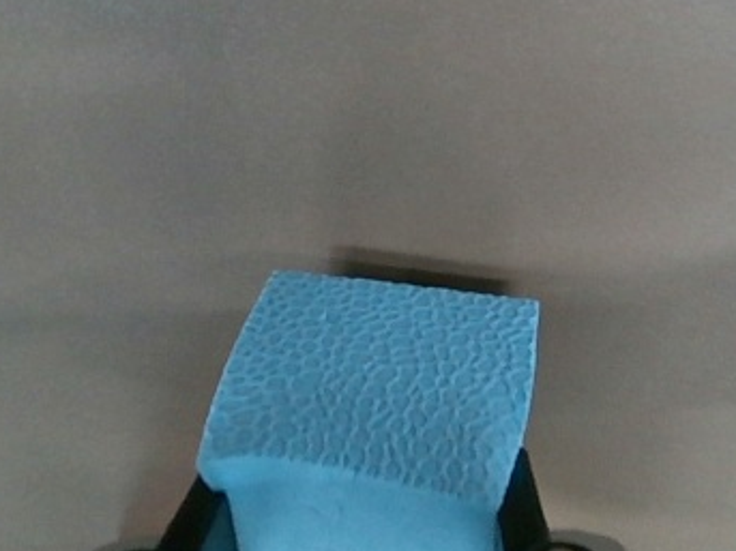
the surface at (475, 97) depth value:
0.179 metres
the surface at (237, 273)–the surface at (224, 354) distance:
0.025 metres
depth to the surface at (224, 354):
0.226 metres
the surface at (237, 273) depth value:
0.214 metres
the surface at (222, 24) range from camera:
0.186 metres
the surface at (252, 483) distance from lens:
0.147 metres
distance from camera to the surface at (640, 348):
0.197 metres
